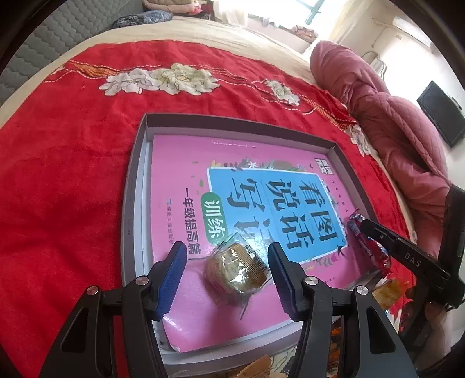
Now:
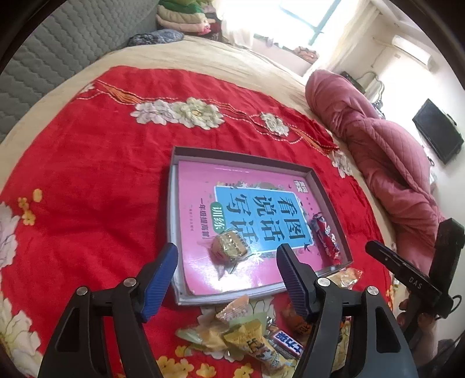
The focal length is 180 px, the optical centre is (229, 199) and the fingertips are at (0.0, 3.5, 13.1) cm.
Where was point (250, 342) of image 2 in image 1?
out of view
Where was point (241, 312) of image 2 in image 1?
out of view
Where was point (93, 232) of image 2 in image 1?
[40, 249]
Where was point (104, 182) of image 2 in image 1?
[50, 176]
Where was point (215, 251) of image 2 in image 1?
[211, 280]
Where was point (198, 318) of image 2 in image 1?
out of view
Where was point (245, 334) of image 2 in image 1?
out of view
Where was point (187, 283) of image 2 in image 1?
[168, 337]
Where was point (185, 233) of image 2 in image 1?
[160, 250]
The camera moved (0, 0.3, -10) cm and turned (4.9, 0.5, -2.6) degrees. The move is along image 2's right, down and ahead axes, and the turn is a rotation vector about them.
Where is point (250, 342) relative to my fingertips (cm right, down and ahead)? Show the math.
In image 1: out of view, so can't triangulate
Estimated depth ≈ 13.8 cm
Right of the camera ≈ 2.2 cm
Down from the camera ≈ 14.4 cm
Offset = (right, down, depth) - fingertips = (2.2, 14.4, 13.8) - (0.0, 3.5, 13.1) = (2.2, 10.9, 0.7) cm
Would closing now pinch that exact spot? no
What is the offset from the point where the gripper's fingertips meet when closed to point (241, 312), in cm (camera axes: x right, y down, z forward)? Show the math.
In image 1: out of view, so can't triangulate
Estimated depth ≈ 15.5 cm
Right of the camera ≈ 1.3 cm
Down from the camera ≈ 11.4 cm
Offset = (right, down, depth) - fingertips = (1.3, 11.4, 15.5) - (0.0, 3.5, 13.1) = (1.3, 7.9, 2.4) cm
Would closing now pinch that exact spot? no
